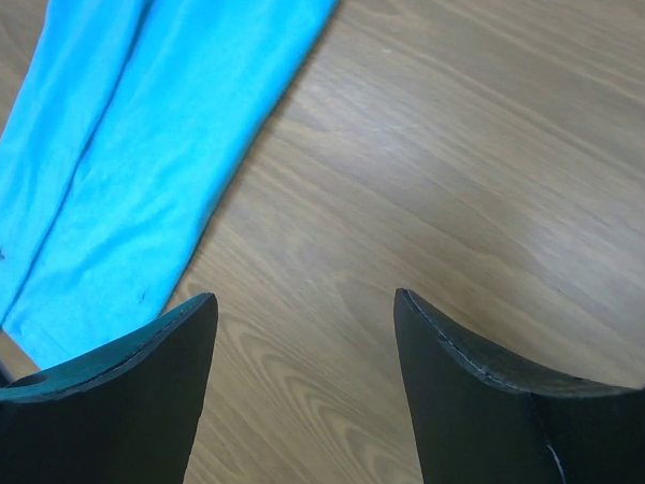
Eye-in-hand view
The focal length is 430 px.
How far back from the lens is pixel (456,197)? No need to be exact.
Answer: Roughly 22 centimeters from the viewpoint.
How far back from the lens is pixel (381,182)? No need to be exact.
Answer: Roughly 23 centimeters from the viewpoint.
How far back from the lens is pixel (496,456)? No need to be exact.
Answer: Roughly 7 centimeters from the viewpoint.
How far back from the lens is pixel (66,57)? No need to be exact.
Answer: Roughly 32 centimeters from the viewpoint.
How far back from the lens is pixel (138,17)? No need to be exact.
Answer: Roughly 29 centimeters from the viewpoint.
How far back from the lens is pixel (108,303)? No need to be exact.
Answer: Roughly 31 centimeters from the viewpoint.
